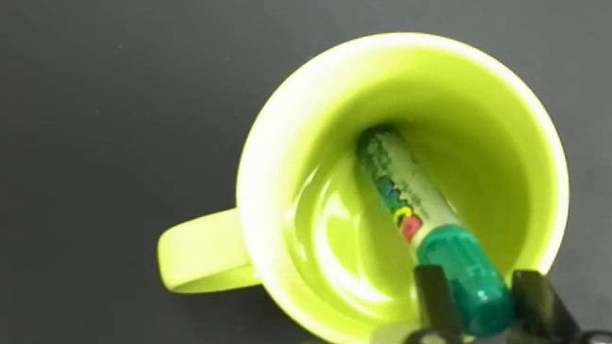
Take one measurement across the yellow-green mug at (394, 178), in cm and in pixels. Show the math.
True span: about 12.1 cm
Edge pixels: (162, 280), (546, 113)
Apparent span = sqrt((546 - 162)^2 + (280 - 113)^2) = 419 px
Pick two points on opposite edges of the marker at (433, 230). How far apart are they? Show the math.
True span: about 1.6 cm
Edge pixels: (410, 247), (456, 215)
Apparent span = sqrt((456 - 410)^2 + (247 - 215)^2) = 56 px
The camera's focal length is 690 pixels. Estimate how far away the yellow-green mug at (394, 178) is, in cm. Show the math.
Depth = focal length * true span / apparent span = 690 * 12.1 / 419 = 19.9 cm
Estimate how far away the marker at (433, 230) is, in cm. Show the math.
Depth = focal length * true span / apparent span = 690 * 1.6 / 56 = 19.7 cm
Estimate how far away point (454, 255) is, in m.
0.175
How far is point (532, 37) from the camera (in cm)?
27.7
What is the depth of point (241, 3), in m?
0.290
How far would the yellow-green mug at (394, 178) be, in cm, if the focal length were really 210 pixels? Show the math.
Depth = focal length * true span / apparent span = 210 * 12.1 / 419 = 6.1 cm
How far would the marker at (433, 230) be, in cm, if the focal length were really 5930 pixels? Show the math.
Depth = focal length * true span / apparent span = 5930 * 1.6 / 56 = 169.4 cm
